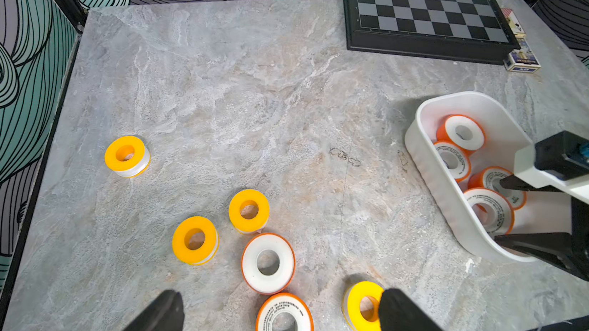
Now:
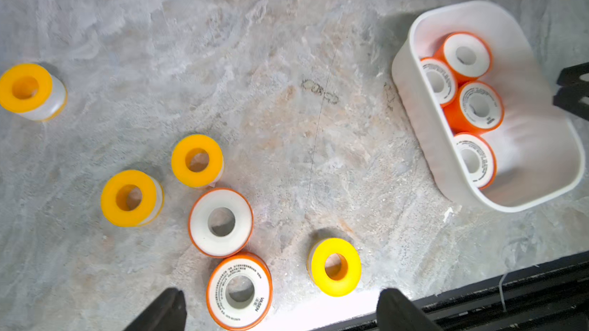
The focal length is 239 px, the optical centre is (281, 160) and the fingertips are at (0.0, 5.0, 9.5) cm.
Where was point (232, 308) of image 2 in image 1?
out of view
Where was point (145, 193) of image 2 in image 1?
[207, 236]
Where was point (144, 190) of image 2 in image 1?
[207, 233]
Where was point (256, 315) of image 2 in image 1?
out of view
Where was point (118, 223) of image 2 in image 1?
[185, 261]
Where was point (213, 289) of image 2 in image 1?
[261, 323]
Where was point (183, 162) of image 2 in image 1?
[237, 211]
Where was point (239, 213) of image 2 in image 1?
[282, 255]
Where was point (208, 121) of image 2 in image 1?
[255, 179]
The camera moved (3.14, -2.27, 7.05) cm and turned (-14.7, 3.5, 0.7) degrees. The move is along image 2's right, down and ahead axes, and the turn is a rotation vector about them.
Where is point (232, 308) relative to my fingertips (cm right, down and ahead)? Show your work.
Same point in image 1: out of view, so can't triangulate
Depth: about 26.1 cm
Right of the camera: about -5.3 cm
Down from the camera: about 15.1 cm
From the fingertips = (right, down, depth) - fingertips = (-5.3, 15.1, 26.1) - (0.0, 5.0, 9.5) = (-5.3, 10.1, 16.6) cm
Is that point where the fingertips would close? no
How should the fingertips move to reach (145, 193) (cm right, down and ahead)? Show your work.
Same point in image 1: (207, 236)
Lens distortion: small
Corrected for the turn = (207, 236) rotated by (14.7, -3.5, -0.7) degrees = (195, 174)
Shift in x = 195 - 145 = 50 px
Pixels from centre = 195 - 281 = -86 px
Depth = (focal length * move right - pixels from centre * move ahead) / shift = (239 * 3.14 - (-86) * 7.05) / 50 = (750.46 - (-606.3)) / 50 = 1356.76 / 50 = 27.1 cm
Right of the camera: about -15.3 cm
Down from the camera: about 3.5 cm
From the fingertips = (right, down, depth) - fingertips = (-15.3, 3.5, 27.1) - (0.0, 5.0, 9.5) = (-15.3, -1.5, 17.6) cm
Is that point where the fingertips would close? no
